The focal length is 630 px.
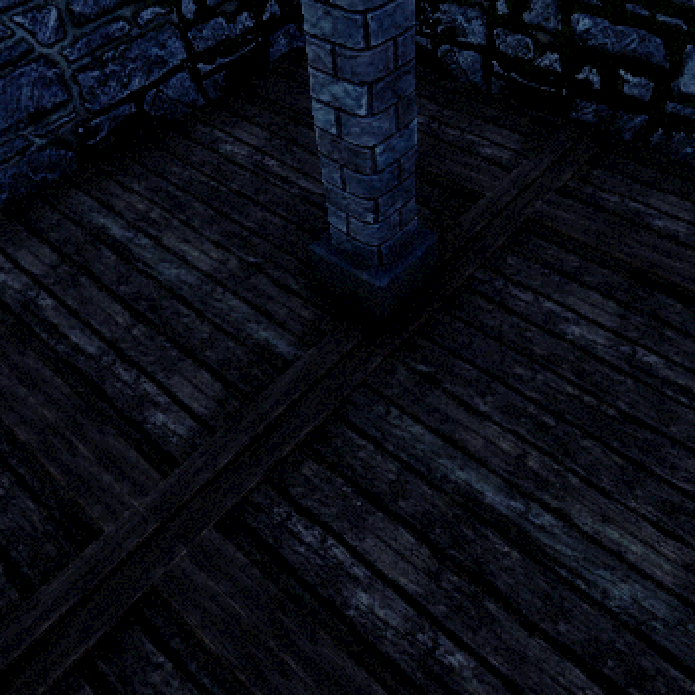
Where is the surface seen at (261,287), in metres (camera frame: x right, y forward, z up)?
(-0.51, 3.89, 0.39)

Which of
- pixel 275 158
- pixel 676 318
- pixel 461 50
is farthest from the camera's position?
pixel 461 50

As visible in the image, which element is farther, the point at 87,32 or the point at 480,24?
the point at 480,24

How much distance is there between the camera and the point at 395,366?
345 cm

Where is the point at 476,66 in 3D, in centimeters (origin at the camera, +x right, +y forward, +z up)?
(112, 509, 243)

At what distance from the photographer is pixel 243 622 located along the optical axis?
271 cm

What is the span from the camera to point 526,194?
4223 millimetres

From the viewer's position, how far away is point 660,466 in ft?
9.68

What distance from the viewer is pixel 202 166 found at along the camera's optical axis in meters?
4.74

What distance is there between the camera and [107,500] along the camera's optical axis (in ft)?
10.1

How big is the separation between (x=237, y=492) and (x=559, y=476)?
1.49 metres

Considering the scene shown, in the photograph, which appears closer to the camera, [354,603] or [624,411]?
[354,603]

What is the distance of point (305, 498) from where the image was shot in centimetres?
304

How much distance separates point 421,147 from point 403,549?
301cm

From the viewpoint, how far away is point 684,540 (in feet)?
9.01

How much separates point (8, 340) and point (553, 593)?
312 centimetres

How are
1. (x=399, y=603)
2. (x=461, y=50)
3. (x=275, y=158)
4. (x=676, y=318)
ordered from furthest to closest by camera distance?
(x=461, y=50) > (x=275, y=158) > (x=676, y=318) > (x=399, y=603)

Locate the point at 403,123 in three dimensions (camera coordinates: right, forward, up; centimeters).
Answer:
(27, 285, 106)

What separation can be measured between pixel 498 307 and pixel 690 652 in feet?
6.14

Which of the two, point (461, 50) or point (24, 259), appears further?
point (461, 50)

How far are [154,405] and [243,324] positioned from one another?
2.13 ft

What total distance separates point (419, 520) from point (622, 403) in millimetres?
1207

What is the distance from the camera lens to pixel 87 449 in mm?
3254
